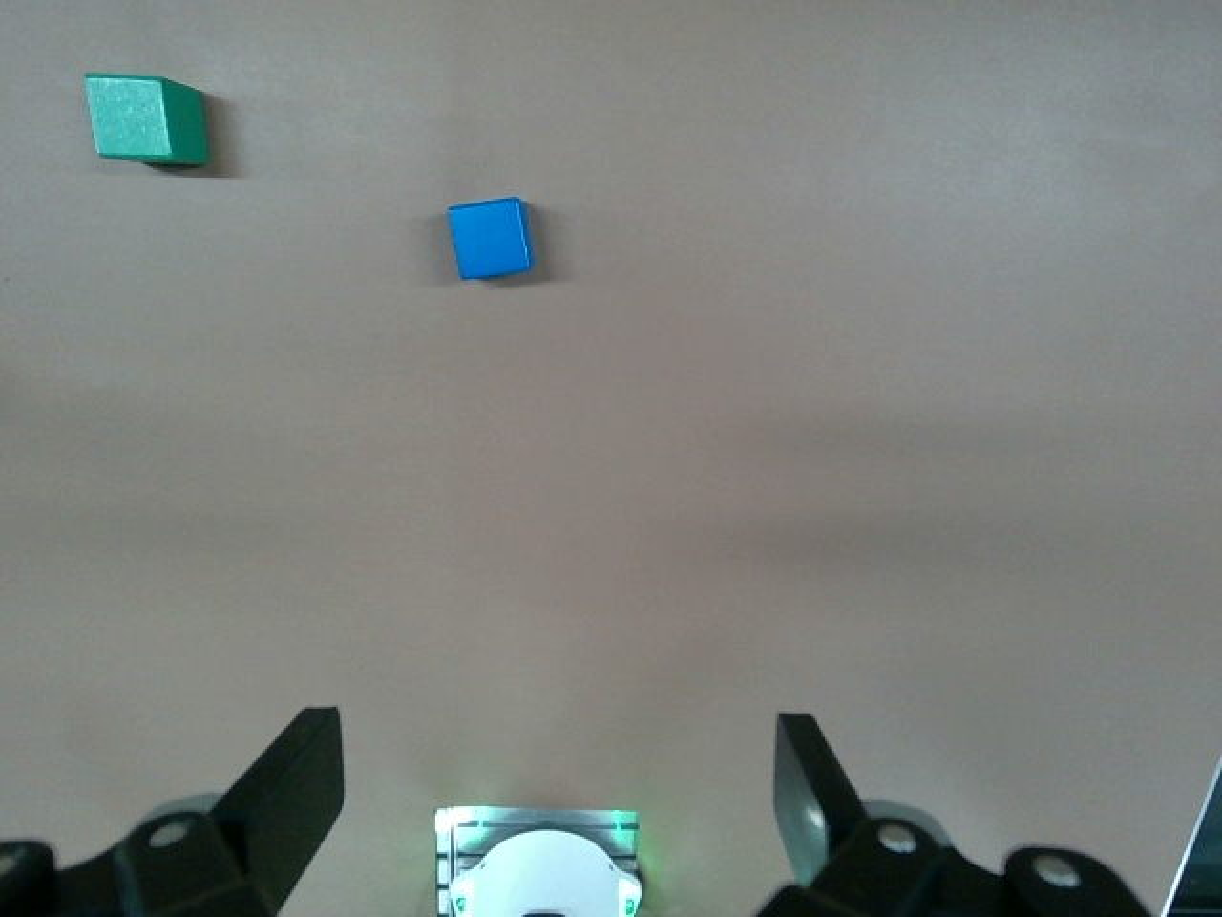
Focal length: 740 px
would the small plain blue cube located at [489, 230] be more than 0.025 metres across Yes
Along the viewing direction, how far away is the small plain blue cube located at [489, 230]? No need to be exact. Answer in a sentence. Seen from the camera, the small plain blue cube located at [489, 230] lies at a depth of 0.51 metres.
